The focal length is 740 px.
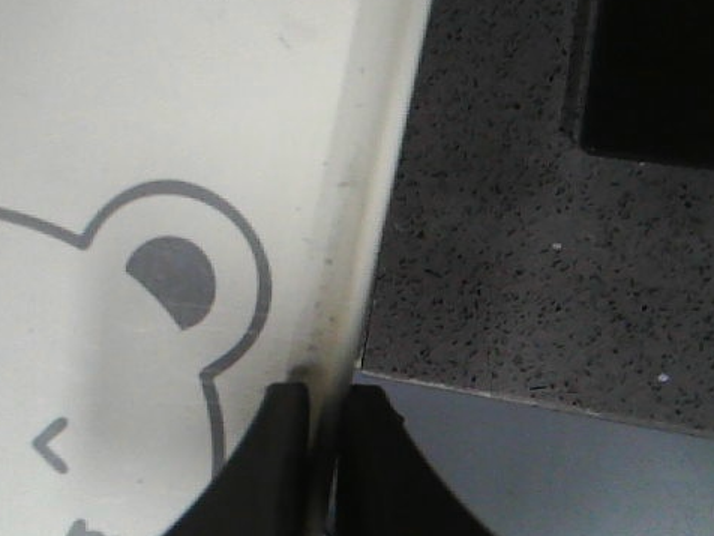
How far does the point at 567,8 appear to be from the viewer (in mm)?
254

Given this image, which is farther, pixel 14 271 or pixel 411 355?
pixel 411 355

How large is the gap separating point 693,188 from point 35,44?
20.2cm

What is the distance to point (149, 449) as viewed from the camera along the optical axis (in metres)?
0.14

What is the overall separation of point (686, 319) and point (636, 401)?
0.03 meters

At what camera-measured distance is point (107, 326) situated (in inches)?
5.28

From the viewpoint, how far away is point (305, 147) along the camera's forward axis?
0.13 meters

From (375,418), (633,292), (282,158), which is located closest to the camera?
(375,418)

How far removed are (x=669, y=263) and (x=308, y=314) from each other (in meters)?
0.16

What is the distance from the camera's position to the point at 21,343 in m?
0.14

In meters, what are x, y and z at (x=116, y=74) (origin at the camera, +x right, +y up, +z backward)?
(-0.043, 0.035, -0.131)

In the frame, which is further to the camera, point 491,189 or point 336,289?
point 491,189

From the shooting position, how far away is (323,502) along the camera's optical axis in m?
0.12

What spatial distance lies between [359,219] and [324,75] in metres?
0.03

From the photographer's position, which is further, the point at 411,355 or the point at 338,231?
the point at 411,355

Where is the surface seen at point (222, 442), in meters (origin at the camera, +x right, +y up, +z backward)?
(-0.024, -0.031, -0.134)

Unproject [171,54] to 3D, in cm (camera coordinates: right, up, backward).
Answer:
(-3.3, 3.8, -13.0)

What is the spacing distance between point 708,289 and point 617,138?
5.6cm

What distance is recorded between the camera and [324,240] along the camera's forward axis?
131mm

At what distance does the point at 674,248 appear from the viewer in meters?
0.24

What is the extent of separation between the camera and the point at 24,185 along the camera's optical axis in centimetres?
13.3

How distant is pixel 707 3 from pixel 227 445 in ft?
0.69

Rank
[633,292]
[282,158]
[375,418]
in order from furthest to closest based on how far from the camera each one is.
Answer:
1. [633,292]
2. [282,158]
3. [375,418]
